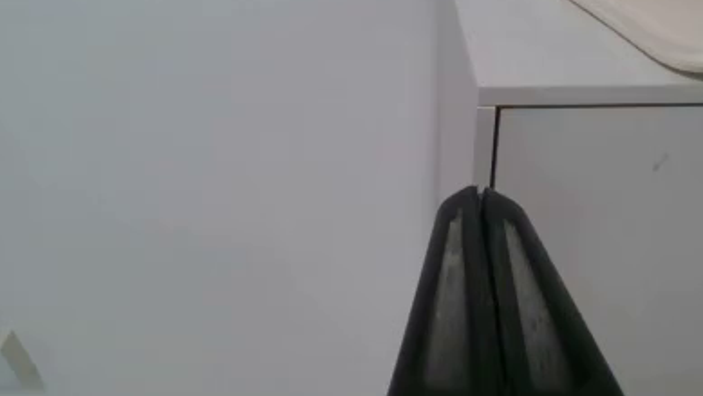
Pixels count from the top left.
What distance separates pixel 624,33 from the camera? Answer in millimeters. 246
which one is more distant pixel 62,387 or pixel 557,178 pixel 62,387
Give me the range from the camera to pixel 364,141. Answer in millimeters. 492
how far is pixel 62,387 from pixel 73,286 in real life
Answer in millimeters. 156
